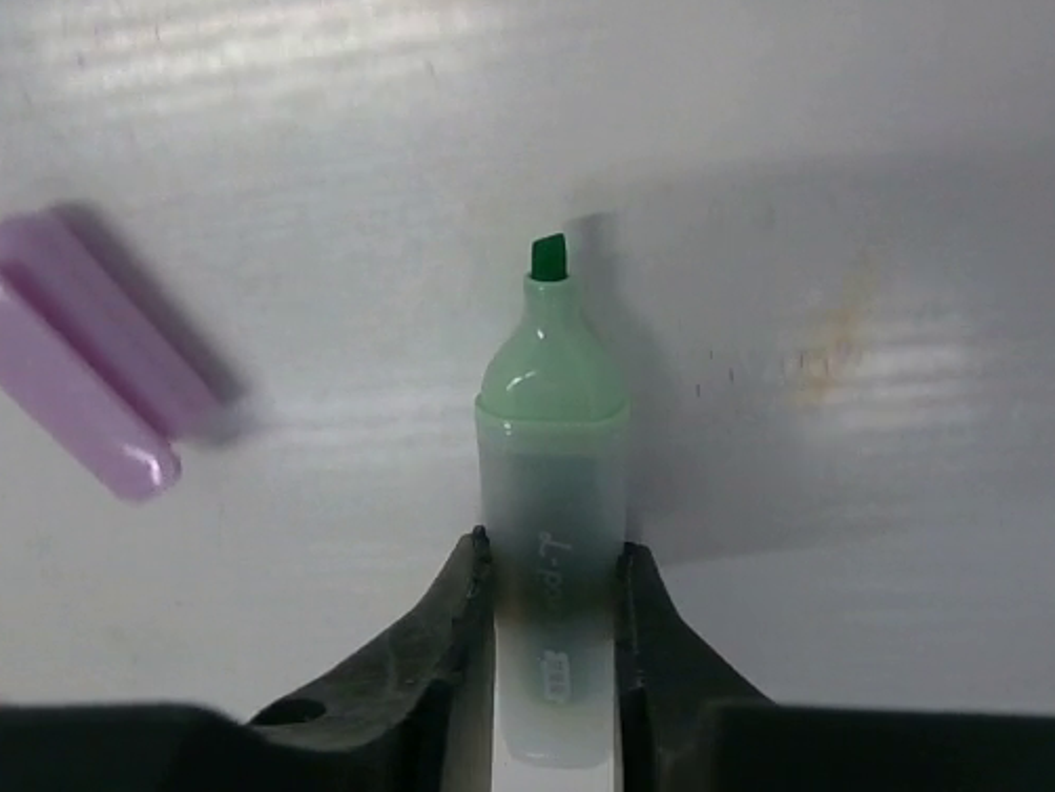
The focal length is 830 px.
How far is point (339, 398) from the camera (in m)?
0.140
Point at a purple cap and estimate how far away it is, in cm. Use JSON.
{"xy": [70, 377], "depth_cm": 12.4}
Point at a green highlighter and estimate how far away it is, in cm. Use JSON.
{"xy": [553, 524], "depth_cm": 13.2}
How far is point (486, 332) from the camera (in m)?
0.133
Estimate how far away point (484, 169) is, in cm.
12.0
